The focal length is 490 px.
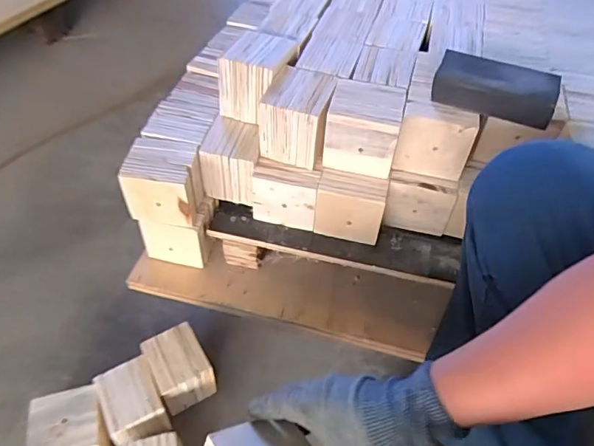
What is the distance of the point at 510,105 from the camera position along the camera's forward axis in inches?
23.22

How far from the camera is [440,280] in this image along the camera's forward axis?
679 mm

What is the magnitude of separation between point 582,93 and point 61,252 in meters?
0.907

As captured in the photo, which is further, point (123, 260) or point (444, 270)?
point (123, 260)

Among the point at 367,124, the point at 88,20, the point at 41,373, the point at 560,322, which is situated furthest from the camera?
the point at 88,20

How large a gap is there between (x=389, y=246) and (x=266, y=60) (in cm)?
31.1

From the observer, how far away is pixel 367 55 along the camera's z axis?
0.699 m

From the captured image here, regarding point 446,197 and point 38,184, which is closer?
point 446,197

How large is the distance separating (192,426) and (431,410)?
1.602 feet

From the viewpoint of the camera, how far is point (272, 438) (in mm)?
474

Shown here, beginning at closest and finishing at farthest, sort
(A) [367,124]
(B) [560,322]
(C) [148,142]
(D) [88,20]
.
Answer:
(B) [560,322], (A) [367,124], (C) [148,142], (D) [88,20]

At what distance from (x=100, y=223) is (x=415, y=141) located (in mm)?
672

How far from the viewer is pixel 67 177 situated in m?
1.066

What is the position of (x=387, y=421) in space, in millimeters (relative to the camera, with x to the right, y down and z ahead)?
(75, 164, 407)

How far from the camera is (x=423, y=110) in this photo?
624mm

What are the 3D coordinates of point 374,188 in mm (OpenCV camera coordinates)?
(104, -46, 660)

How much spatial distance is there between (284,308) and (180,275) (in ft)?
0.564

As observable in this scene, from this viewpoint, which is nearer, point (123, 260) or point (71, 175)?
point (123, 260)

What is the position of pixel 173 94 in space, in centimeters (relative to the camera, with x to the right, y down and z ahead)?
(-18.8, -19.6, 75.1)

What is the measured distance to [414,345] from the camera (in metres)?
0.690

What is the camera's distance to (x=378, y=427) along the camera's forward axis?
407mm

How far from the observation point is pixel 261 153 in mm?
685

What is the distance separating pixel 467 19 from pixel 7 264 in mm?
958
